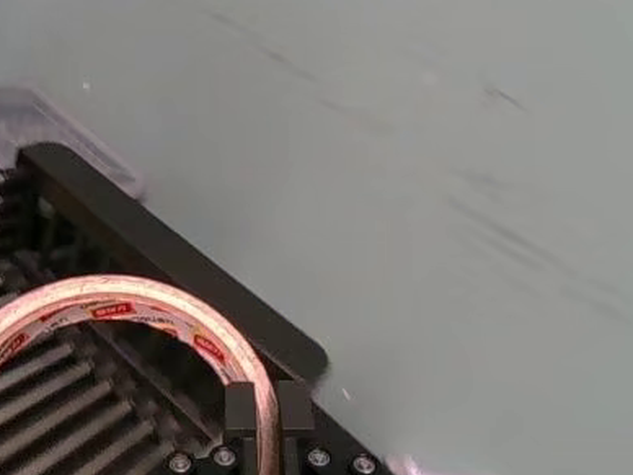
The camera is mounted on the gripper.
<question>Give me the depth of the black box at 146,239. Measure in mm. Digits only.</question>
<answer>336</answer>
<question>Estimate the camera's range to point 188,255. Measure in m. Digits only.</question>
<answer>0.340</answer>
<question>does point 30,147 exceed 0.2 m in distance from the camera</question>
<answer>yes</answer>
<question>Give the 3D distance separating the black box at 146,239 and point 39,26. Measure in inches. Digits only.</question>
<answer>11.0</answer>
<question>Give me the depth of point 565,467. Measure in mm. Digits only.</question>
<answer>354</answer>
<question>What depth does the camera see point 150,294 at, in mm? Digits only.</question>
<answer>189</answer>
